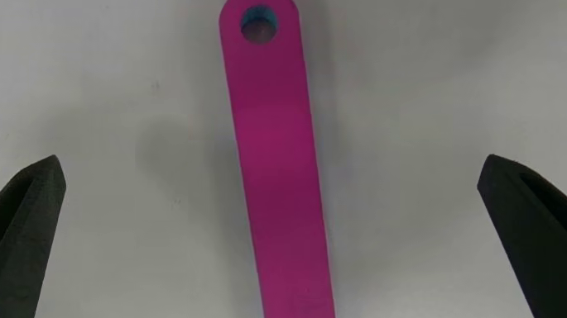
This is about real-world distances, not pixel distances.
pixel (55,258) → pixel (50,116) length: 4.1 centimetres.
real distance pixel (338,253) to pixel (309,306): 1.9 centimetres.
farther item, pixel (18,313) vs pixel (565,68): Pixel (565,68).
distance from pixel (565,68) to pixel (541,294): 8.3 centimetres.
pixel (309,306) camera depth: 14.9 centimetres.
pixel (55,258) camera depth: 14.8 centimetres.
